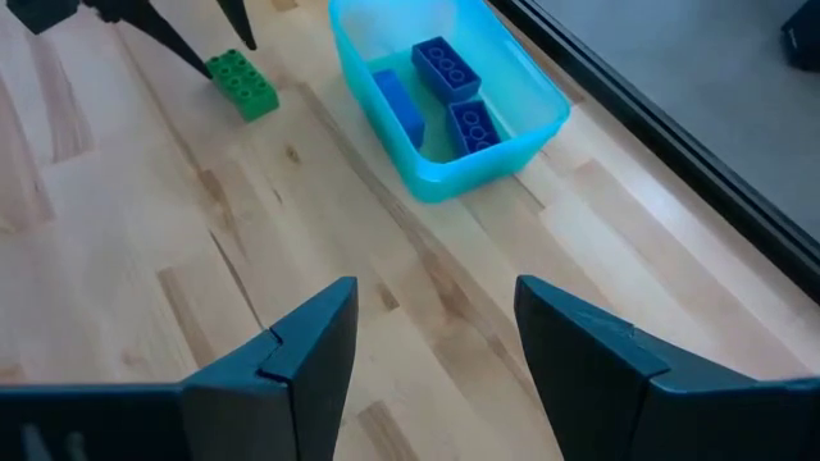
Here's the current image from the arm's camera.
1. What's the fingertip-to-target distance if the target is the translucent teal bin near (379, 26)?
Options: 328 mm | 232 mm | 464 mm | 656 mm
328 mm
